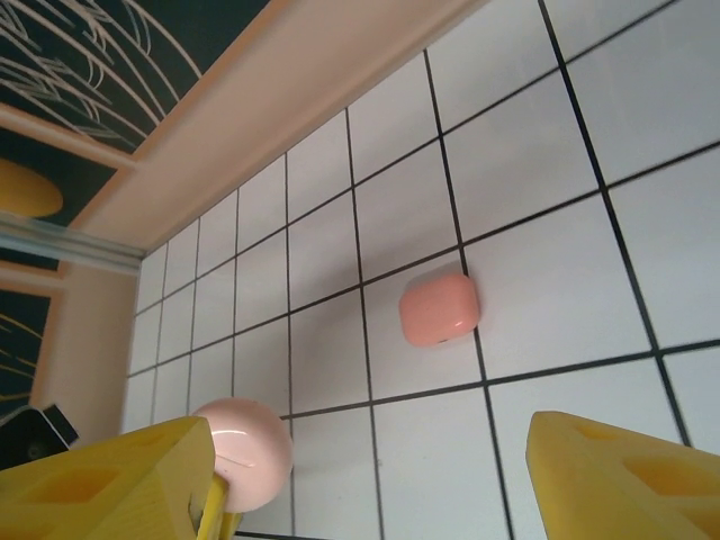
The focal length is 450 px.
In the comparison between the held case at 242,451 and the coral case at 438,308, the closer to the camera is the held case.
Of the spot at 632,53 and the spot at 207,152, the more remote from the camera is the spot at 207,152.
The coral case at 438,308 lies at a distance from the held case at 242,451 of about 17.1 centimetres.
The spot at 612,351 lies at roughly 24.4 centimetres from the camera.
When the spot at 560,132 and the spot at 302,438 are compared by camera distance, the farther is the spot at 302,438.
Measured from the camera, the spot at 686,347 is 22.2 centimetres away.
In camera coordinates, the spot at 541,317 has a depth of 27.5 centimetres.
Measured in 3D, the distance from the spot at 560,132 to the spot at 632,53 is 5.9 centimetres.
